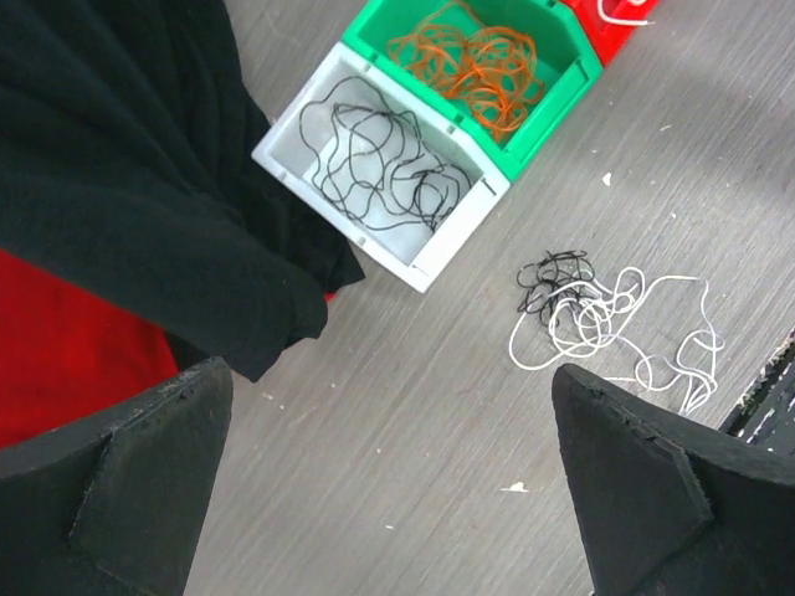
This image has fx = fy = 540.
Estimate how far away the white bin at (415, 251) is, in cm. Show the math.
True span: about 18.4 cm
Edge pixels: (295, 99), (469, 235)
Span in pixels = sqrt((469 - 295)^2 + (235 - 99)^2) = 221 px
Depth = focal length * true span / span in pixels = 540 * 18.4 / 221 = 45.0 cm
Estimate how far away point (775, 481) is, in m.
0.062
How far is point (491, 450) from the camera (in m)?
0.474
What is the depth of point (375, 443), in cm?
49.6
